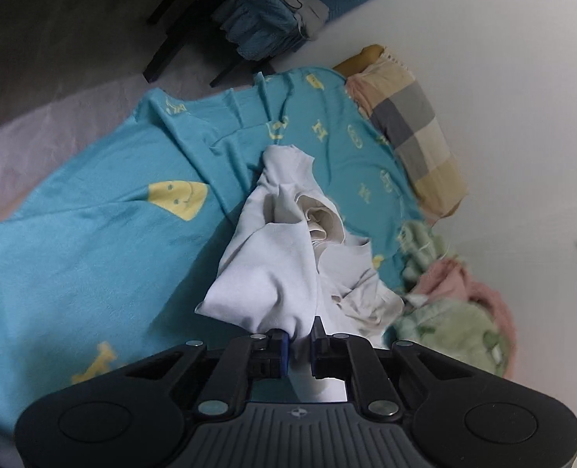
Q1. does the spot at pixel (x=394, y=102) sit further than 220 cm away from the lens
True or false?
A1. false

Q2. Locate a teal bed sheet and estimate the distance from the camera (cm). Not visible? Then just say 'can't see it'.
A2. (x=82, y=255), 20.0 cm

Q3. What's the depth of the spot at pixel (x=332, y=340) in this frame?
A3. approximately 10.6 cm

